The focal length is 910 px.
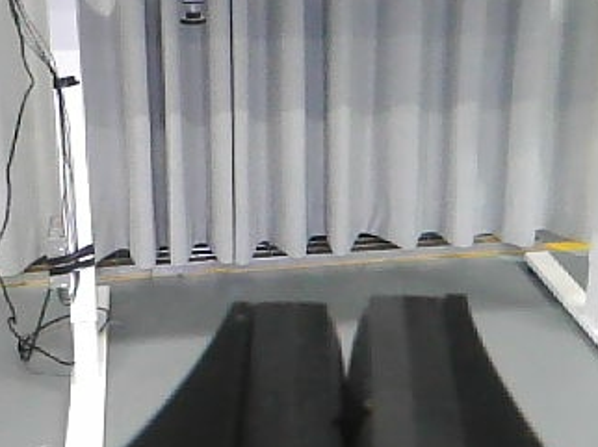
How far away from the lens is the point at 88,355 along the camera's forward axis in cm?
173.1

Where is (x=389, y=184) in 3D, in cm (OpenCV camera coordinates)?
(21.5, -9.3, 218.9)

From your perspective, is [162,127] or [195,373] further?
[162,127]

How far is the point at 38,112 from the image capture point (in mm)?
1988

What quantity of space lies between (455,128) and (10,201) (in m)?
1.023

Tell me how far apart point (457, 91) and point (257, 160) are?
494mm

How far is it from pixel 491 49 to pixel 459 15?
0.123m

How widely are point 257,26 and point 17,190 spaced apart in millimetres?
643

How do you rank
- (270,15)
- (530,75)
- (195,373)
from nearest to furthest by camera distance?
(195,373), (270,15), (530,75)

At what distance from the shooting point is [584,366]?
1859 millimetres

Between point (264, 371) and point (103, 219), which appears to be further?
point (103, 219)

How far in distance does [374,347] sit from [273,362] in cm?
1.1

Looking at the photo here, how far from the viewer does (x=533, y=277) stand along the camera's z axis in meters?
2.186

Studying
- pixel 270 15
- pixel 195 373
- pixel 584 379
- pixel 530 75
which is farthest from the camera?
pixel 530 75

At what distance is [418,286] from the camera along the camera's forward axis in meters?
2.119

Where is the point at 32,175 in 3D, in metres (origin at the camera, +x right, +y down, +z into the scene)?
(-0.589, -0.109, 2.062)

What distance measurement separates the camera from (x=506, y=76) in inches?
83.72

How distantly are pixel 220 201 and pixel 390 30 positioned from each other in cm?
54.8

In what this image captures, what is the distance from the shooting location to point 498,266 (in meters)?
2.240

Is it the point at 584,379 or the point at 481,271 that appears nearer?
the point at 584,379

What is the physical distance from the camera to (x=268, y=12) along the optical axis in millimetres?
1946

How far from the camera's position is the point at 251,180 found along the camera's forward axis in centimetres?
211.8

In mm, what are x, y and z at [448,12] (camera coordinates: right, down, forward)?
(339, -481, 2038)
